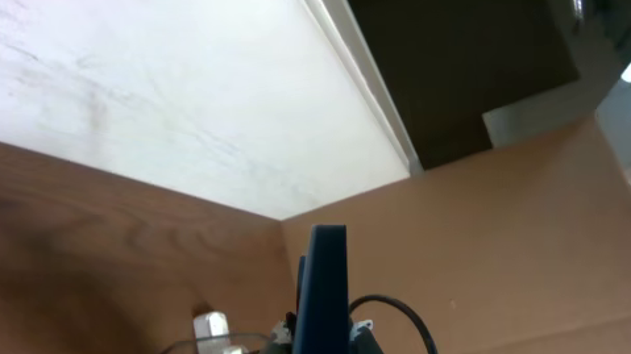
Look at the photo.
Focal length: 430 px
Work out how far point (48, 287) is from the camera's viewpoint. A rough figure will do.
0.45 m

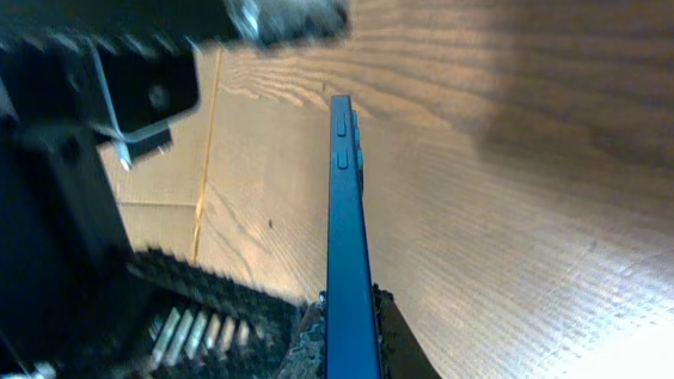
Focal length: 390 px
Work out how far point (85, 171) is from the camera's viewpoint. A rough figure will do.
0.12 m

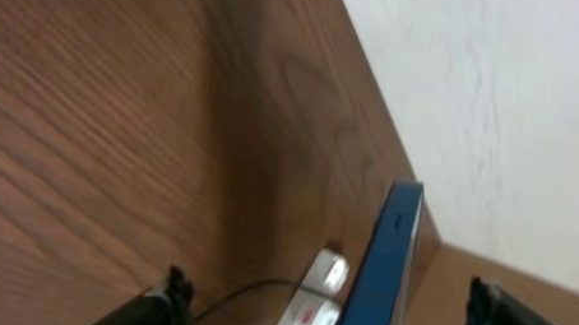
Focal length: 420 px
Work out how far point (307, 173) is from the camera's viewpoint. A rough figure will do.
0.49 m

